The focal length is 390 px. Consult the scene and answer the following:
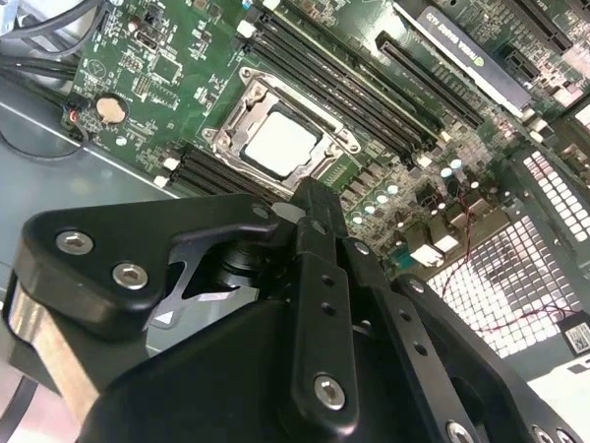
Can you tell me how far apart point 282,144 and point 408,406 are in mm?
236

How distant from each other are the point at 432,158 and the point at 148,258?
0.241 meters

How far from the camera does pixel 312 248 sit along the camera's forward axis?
0.359ft

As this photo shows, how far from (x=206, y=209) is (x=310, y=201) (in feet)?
0.164

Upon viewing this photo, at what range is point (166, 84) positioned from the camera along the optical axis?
26.9 cm

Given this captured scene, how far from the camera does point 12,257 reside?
21.6 cm

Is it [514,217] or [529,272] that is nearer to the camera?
[529,272]

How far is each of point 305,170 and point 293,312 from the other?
0.231m

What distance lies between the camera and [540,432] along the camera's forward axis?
0.078 metres

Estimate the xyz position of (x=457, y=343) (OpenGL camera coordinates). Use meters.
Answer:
(0.042, -0.031, -0.100)

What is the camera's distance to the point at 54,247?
0.222 ft

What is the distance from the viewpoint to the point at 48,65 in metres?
0.274

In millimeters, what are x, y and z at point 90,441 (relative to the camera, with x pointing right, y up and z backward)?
(-26, -28, -49)

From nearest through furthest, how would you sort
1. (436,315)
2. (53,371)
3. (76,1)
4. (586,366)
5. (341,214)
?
(53,371) → (436,315) → (341,214) → (586,366) → (76,1)

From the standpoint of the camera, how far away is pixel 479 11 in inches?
9.02

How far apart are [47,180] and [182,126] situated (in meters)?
0.100

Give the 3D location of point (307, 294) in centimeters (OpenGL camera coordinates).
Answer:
(0.3, -1.6, -8.4)

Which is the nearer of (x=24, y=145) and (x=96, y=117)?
(x=24, y=145)

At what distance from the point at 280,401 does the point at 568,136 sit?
273mm

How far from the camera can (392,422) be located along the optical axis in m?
0.070

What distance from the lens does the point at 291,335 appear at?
74mm

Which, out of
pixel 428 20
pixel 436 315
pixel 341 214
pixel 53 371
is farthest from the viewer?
pixel 428 20

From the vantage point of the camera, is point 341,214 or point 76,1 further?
point 76,1
